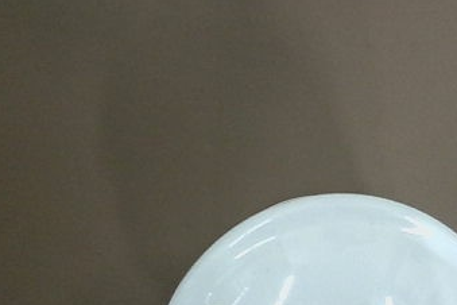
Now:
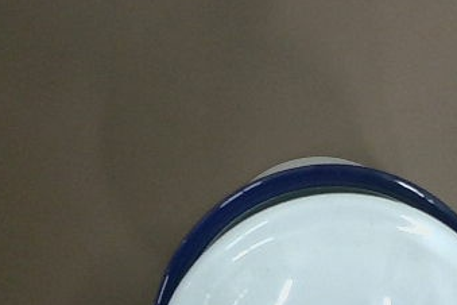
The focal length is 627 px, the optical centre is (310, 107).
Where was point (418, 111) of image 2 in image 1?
[413, 153]
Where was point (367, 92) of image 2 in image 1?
[365, 134]
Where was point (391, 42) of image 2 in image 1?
[389, 87]
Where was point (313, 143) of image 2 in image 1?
[312, 182]
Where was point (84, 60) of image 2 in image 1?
[96, 97]
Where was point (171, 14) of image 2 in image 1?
[180, 56]
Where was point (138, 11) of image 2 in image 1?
[148, 52]
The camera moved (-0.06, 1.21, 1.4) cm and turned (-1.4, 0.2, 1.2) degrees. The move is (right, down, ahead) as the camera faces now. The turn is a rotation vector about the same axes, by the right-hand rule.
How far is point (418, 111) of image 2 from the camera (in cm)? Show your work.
Match in image 1: (413, 153)
Lens distortion: small
Without the rotation = (413, 153) rotated by (1.4, -0.2, -1.2) degrees = (411, 135)
Shift in y = 135 − 111 = 24 px
Pixels from centre = 135 − 107 = 28 px
Depth = (focal length × move down − pixels from centre × move ahead) ÷ shift = (627 × 1.21 − 28 × 1.4) ÷ 24 = (758.67 − 39.2) ÷ 24 = 719.47 ÷ 24 = 30.0 cm
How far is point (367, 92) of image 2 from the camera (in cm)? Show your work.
Match in image 1: (365, 134)
Lens distortion: small
Without the rotation = (365, 134) rotated by (1.4, -0.2, -1.2) degrees = (363, 118)
Shift in y = 118 − 92 = 26 px
Pixels from centre = 118 − 107 = 11 px
Depth = (focal length × move down − pixels from centre × move ahead) ÷ shift = (627 × 1.21 − 11 × 1.4) ÷ 26 = (758.67 − 15.4) ÷ 26 = 743.27 ÷ 26 = 28.6 cm
